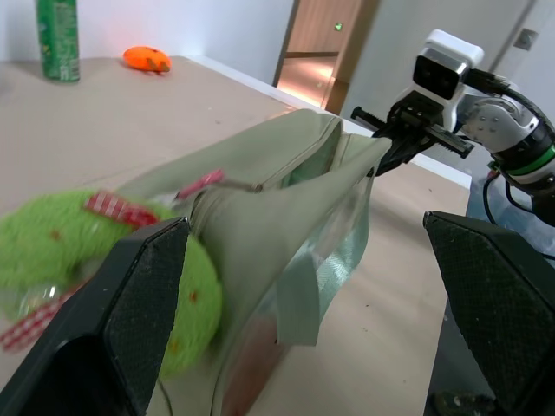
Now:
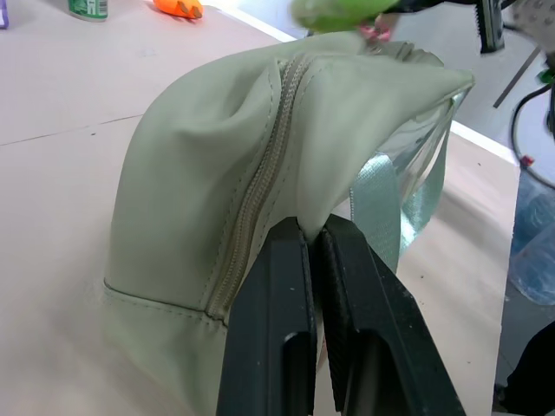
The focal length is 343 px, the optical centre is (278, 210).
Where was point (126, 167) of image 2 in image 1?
hidden
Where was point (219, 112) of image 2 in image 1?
hidden
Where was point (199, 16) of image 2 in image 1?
[167, 70]
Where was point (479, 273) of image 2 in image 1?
[423, 295]
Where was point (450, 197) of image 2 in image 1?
[401, 224]
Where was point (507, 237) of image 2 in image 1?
hidden
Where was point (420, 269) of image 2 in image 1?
[365, 297]
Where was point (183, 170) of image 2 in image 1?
hidden
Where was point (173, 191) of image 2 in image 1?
hidden
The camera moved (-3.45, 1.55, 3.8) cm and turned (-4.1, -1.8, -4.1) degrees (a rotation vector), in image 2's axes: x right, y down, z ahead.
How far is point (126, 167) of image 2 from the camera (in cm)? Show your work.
Match in image 1: hidden, so can't triangulate
Depth ≈ 11.0 cm
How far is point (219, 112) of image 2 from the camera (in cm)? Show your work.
Match in image 1: hidden, so can't triangulate
Depth ≈ 10.8 cm
